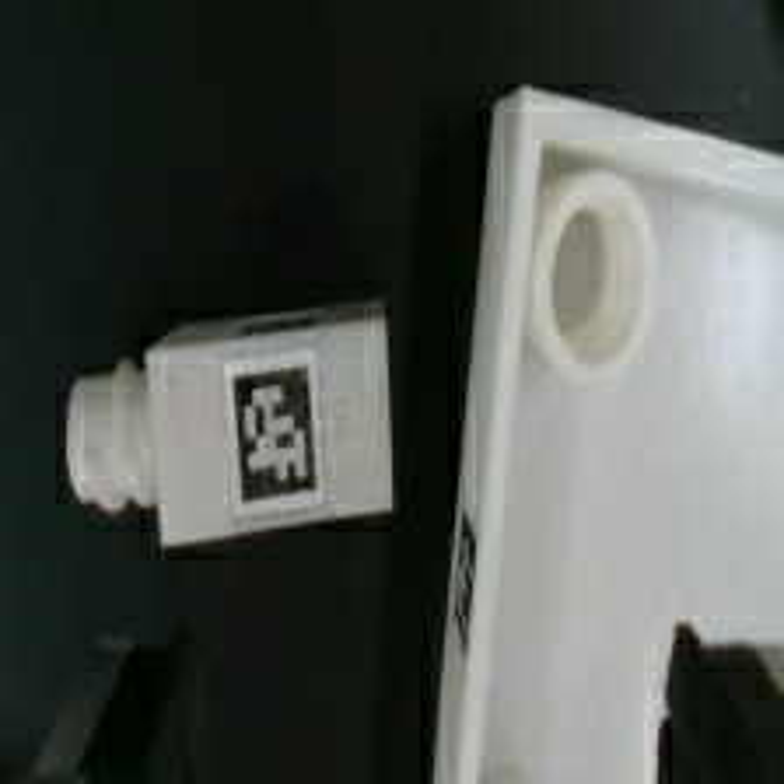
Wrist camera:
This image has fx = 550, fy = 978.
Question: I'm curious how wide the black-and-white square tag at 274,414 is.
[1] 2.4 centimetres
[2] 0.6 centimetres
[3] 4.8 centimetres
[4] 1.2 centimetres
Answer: 1

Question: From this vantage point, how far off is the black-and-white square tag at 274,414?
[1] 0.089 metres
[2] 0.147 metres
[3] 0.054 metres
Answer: 2

